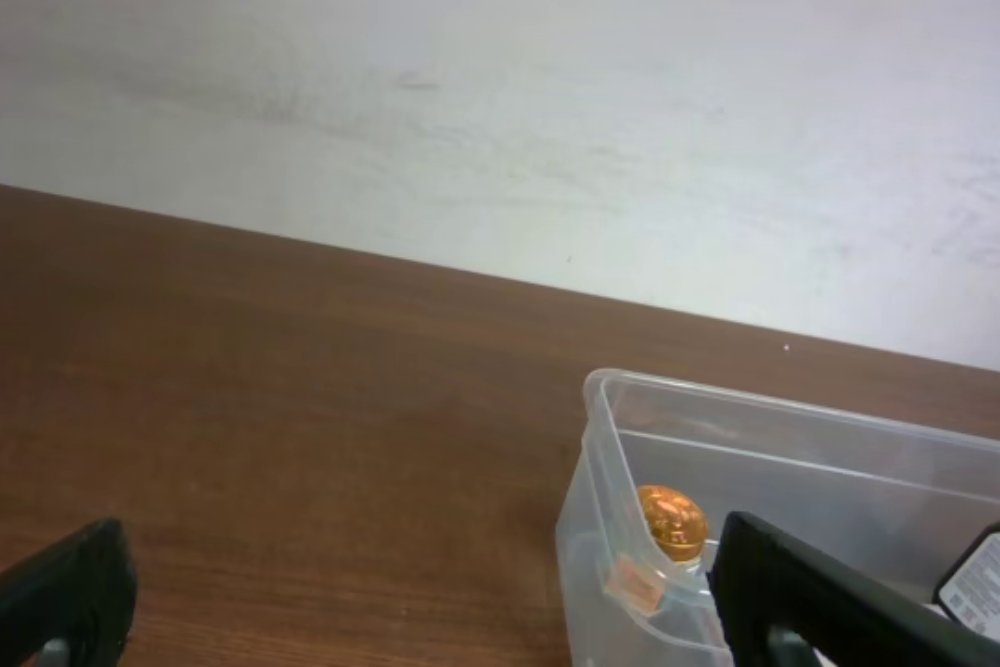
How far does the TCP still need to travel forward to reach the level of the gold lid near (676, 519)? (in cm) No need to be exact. 15 cm
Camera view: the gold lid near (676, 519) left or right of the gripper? right
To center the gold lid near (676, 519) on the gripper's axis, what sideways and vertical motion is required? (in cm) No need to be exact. right 12 cm; down 13 cm
